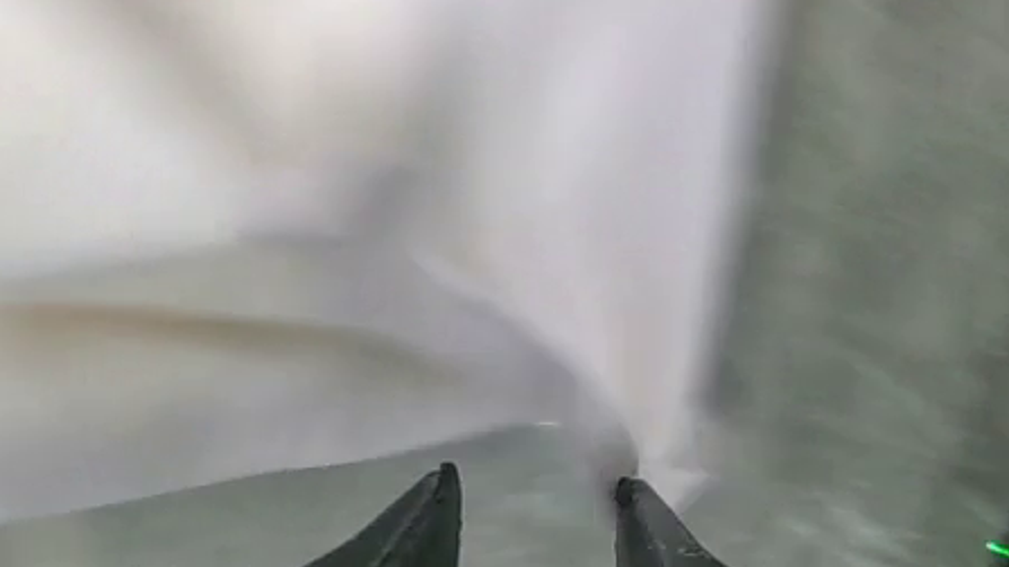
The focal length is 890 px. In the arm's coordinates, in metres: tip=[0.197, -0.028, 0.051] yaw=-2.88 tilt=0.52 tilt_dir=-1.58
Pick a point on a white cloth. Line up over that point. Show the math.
White cloth: at (272, 154)
Where the gripper would land: (512, 386)
Gap right in the image: about -0.045 m
Gap up in the image: about 0.050 m
Image right, in the arm's axes = (cos(yaw), sin(yaw)) = (cos(-2.88), sin(-2.88)) = (-0.966, -0.259)
Image up, in the arm's axes = (-sin(yaw), cos(yaw)) = (0.259, -0.966)
Move = gap right * image right + gap up * image up = -0.045 * (-0.966, -0.259) + 0.050 * (0.259, -0.966) = (0.056, -0.037) m
Goal = tip + move = (0.197, -0.028) + (0.056, -0.037) = (0.253, -0.065) m
Distance to move = sqrt(0.056^2 + (-0.037)^2) = 0.067 m
Lined up before moving (within 0.02 m)? 0.067 >= 0.02, so no
